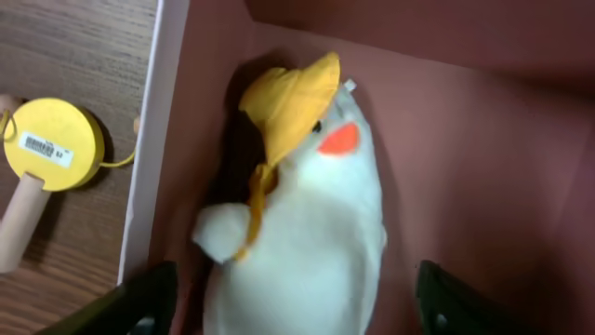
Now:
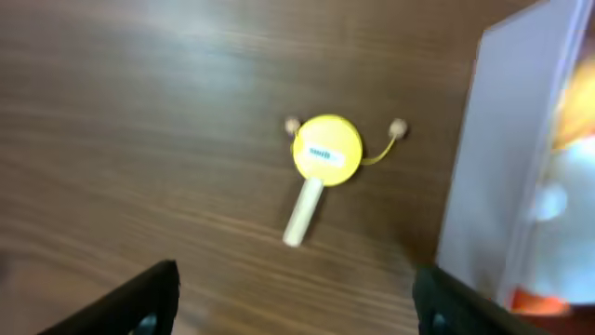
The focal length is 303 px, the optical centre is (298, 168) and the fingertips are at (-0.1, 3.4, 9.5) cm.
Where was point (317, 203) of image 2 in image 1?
[38, 213]
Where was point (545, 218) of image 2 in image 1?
[215, 257]
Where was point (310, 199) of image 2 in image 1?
[18, 207]
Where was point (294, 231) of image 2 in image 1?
out of view
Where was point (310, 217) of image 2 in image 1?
[26, 232]
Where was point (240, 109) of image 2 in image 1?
out of view
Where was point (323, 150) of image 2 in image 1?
[44, 142]
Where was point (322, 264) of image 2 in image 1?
[55, 297]
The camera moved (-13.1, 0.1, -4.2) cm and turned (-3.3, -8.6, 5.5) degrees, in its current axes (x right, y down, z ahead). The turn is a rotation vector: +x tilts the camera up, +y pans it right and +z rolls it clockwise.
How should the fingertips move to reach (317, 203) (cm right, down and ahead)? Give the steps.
Match in image 1: (38, 213)
Lens distortion: small
Without the rotation = (38, 213) rotated by (3.3, 8.6, -5.5) degrees = (114, 211)
Shift in x = 114 - 317 = -203 px
Pixels from centre = 114 - 298 = -184 px
Depth = (focal length × move right - pixels from centre × move ahead) / shift = (303 × (-13.1) - (-184) × (-4.2)) / (-203) = (-3969.3 - 772.8) / (-203) = -4742.1 / (-203) = 23.4 cm
Right of the camera = (x - centre x) × depth / focal length = (317 - 298) × 23.4 / 303 = 1.5 cm
Down from the camera = (y - centre y) × depth / focal length = (203 - 168) × 23.4 / 303 = 2.7 cm
From the fingertips = (right, down, depth) - fingertips = (1.5, 2.7, 23.4) - (-0.1, 3.4, 9.5) = (1.6, -0.7, 13.9) cm
If I closed now, would that point be between the fingertips? no
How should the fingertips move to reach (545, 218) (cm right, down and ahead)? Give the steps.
Match in image 1: (215, 257)
Lens distortion: small
Without the rotation = (215, 257) rotated by (3.3, 8.6, -5.5) degrees = (271, 241)
Shift in x = 271 - 545 = -274 px
Pixels from centre = 271 - 298 = -27 px
Depth = (focal length × move right - pixels from centre × move ahead) / shift = (303 × (-13.1) - (-27) × (-4.2)) / (-274) = (-3969.3 - 113.4) / (-274) = -4082.7 / (-274) = 14.9 cm
Right of the camera ≈ 12.3 cm
Down from the camera ≈ 2.5 cm
From the fingertips = (right, down, depth) - fingertips = (12.3, 2.5, 14.9) - (-0.1, 3.4, 9.5) = (12.4, -0.9, 5.4) cm
If I closed now, would that point be between the fingertips? no
